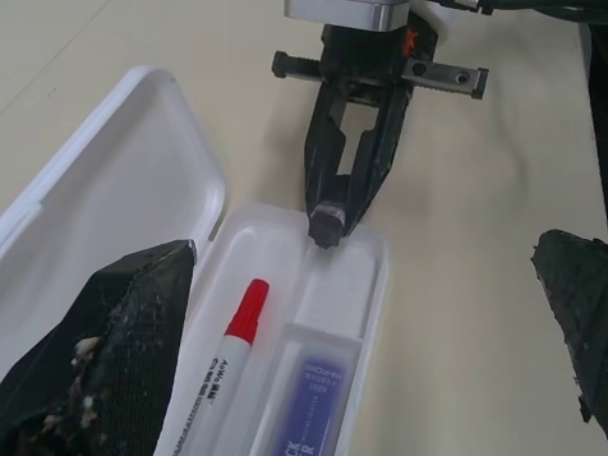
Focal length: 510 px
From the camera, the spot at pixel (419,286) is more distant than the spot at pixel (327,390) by 5cm.
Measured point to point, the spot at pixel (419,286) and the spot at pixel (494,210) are 7cm apart.
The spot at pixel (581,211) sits 30cm from the camera.
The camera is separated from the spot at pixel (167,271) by 9cm.
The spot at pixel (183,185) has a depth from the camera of 27cm.
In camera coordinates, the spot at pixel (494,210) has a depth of 30cm.
